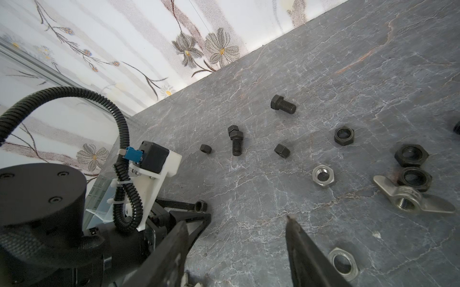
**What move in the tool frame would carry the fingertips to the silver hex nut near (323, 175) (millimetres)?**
right by 111 mm, down by 44 mm, forward by 100 mm

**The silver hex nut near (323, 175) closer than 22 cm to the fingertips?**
yep

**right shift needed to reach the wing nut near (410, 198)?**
yep

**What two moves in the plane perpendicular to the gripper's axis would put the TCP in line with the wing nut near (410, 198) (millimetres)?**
right by 156 mm, down by 23 mm

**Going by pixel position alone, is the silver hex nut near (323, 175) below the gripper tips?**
nope

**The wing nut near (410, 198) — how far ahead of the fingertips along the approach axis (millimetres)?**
42 mm

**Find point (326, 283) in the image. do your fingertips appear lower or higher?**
higher

